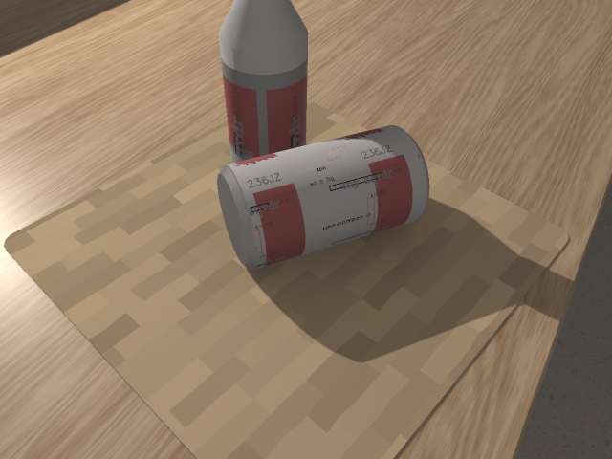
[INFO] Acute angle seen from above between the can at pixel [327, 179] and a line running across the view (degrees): 23
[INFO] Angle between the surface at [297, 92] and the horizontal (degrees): 90
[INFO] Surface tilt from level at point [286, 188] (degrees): 30
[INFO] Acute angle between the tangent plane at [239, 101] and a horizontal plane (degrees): 90
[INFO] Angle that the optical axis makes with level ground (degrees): 45
